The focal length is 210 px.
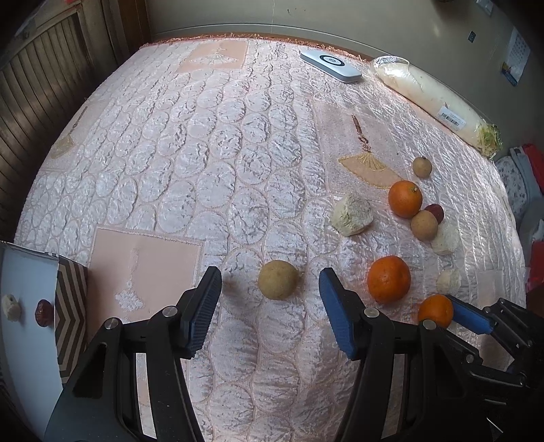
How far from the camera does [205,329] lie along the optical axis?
0.287 ft

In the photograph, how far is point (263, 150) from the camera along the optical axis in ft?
0.579

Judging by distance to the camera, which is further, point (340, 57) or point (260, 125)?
point (340, 57)

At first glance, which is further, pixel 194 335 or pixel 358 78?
pixel 358 78

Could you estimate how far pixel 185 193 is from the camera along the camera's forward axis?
15.3 centimetres

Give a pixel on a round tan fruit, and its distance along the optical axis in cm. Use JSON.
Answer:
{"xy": [278, 279], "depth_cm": 11.6}

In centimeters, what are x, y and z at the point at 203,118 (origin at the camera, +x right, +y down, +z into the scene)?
(-6.7, -10.6, 18.9)

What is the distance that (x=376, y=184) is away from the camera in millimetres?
177

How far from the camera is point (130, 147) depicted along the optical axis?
0.168m

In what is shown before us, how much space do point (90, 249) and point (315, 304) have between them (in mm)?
181

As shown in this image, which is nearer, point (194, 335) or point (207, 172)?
point (194, 335)

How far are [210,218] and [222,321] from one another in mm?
72

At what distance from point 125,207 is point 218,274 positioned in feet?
0.331

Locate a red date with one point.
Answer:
(43,308)

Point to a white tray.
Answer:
[27,272]

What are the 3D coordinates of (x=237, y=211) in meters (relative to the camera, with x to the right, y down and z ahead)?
(-0.023, -0.008, 0.151)

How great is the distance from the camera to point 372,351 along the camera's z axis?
0.179 feet

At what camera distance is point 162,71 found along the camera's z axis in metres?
0.232

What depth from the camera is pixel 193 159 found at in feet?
0.542
